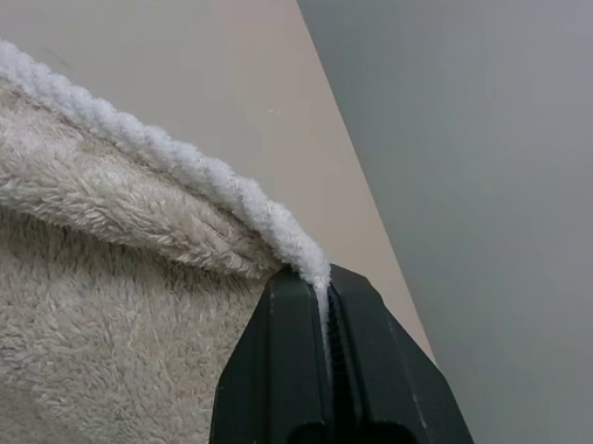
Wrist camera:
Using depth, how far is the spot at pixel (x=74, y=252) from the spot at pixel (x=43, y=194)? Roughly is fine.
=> My estimate is 2 centimeters.
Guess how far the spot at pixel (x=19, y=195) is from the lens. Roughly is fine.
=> 8 centimeters.
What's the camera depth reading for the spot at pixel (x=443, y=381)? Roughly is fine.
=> 7 centimeters.
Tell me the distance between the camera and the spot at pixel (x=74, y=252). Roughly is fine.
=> Roughly 10 centimeters from the viewpoint.
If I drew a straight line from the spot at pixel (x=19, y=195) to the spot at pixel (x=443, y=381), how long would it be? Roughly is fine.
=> That's roughly 8 centimeters.
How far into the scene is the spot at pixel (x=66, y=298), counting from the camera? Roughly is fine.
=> Somewhere near 9 centimeters.
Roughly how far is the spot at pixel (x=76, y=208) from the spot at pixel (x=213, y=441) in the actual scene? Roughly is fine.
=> Straight line: 5 centimeters.
